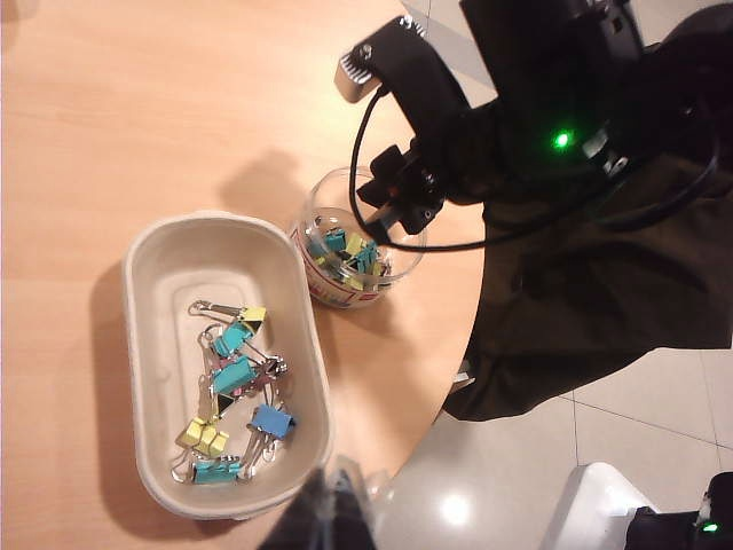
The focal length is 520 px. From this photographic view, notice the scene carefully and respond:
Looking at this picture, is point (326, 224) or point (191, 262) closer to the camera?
point (191, 262)

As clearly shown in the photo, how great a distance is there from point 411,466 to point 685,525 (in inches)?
36.21

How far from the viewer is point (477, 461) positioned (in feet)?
4.530

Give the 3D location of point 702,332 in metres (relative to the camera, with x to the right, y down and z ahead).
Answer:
(0.400, 0.069, 0.641)

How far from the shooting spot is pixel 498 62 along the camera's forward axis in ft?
0.860

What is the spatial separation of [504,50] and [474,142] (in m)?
0.063

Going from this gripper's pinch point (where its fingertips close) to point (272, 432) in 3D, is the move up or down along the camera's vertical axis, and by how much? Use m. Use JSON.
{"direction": "down", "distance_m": 0.064}

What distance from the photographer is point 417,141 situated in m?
0.340

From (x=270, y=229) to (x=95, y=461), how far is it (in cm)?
17.8

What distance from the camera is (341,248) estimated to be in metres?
0.394

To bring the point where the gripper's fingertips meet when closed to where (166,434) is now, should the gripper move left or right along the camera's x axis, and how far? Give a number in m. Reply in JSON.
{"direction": "left", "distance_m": 0.121}

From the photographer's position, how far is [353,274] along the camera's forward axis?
0.383 meters

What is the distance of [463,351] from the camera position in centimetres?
46.2

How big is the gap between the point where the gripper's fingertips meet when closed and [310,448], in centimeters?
24.8

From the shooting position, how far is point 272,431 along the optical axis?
34.2 cm

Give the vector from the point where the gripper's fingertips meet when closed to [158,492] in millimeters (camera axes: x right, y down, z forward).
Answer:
(-105, 76, 180)

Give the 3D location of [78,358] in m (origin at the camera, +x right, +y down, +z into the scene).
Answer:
(-0.186, 0.051, 0.327)

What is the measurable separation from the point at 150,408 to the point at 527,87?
0.280 meters

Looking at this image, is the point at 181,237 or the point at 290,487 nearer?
the point at 290,487

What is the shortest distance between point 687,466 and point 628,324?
1.347m

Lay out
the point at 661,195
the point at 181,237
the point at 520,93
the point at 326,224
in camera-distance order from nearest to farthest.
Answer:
the point at 520,93
the point at 181,237
the point at 326,224
the point at 661,195

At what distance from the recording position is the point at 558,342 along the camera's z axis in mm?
763

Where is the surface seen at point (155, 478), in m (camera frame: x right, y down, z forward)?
(-0.118, 0.108, 0.279)

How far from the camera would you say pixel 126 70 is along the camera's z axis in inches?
16.57

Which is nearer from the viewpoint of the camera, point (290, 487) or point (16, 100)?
point (290, 487)

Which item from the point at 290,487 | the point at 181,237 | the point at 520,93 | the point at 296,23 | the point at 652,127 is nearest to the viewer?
the point at 652,127

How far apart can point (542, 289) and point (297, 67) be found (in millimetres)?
477
